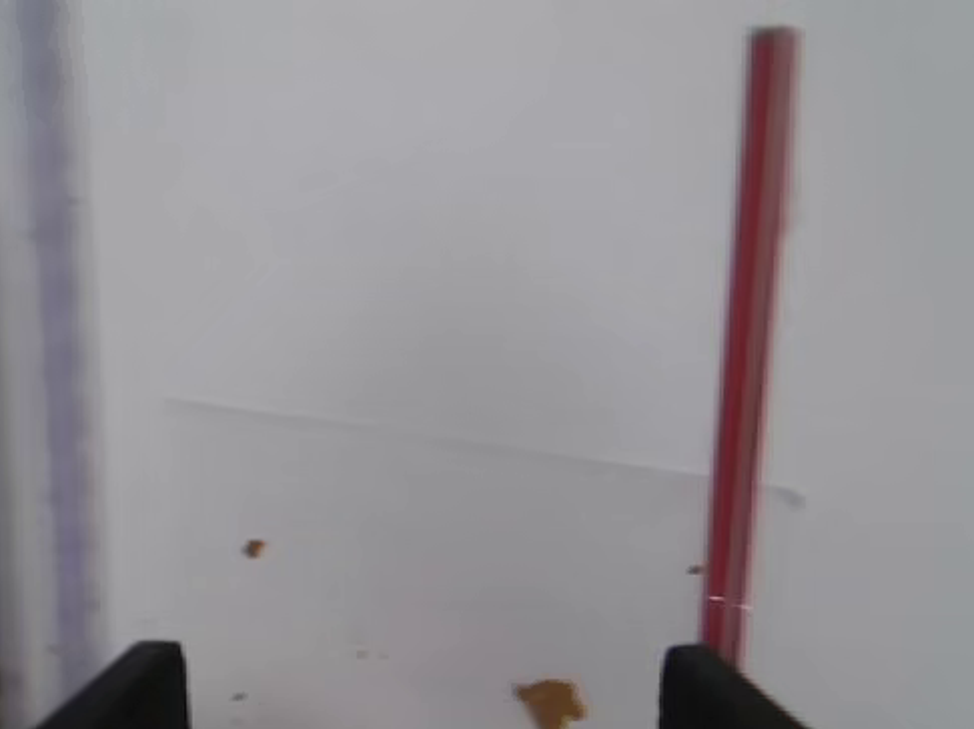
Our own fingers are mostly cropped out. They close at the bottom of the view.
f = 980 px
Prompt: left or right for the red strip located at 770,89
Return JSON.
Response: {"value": "right"}

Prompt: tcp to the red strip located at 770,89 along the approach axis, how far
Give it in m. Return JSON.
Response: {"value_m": 0.138}

